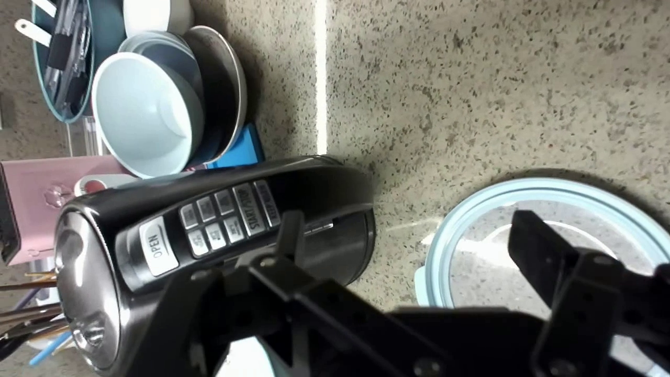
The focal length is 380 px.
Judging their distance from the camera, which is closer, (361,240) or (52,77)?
(361,240)

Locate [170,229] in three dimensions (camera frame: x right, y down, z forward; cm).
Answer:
(-9.1, 2.2, 21.0)

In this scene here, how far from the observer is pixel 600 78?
265mm

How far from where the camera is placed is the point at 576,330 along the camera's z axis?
0.080 meters

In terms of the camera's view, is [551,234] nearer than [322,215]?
Yes

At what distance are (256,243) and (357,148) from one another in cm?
21.1

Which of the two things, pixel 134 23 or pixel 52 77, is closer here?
pixel 134 23

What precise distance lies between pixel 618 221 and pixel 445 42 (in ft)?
0.625

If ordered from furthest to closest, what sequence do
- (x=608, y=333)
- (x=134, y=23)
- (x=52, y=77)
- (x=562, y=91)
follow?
(x=52, y=77), (x=134, y=23), (x=562, y=91), (x=608, y=333)

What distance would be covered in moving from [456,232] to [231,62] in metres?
0.330

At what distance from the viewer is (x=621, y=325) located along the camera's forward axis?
0.351 ft

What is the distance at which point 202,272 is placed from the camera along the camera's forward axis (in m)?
0.108

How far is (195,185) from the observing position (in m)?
0.264

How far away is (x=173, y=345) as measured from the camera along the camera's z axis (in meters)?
0.082

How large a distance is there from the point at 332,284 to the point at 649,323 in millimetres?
95

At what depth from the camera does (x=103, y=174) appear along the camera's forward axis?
18.27 inches

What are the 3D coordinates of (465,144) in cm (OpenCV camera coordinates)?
(10.9, -3.8, 32.8)

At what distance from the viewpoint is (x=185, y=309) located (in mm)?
93

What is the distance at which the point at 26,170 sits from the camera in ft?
1.349

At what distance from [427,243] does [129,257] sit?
0.820ft

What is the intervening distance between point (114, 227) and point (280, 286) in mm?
166

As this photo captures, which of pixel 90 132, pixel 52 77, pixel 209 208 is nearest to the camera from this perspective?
pixel 209 208

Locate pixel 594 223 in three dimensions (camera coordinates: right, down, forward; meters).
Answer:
(0.183, 0.024, 0.273)
